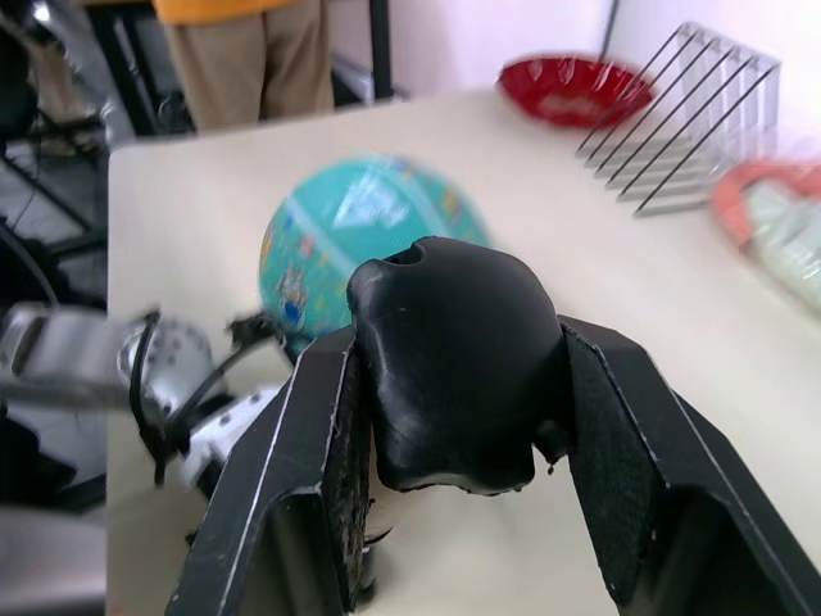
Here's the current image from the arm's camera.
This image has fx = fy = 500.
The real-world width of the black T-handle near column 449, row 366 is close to 1.3in.
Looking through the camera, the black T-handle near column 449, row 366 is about 3.0in away.
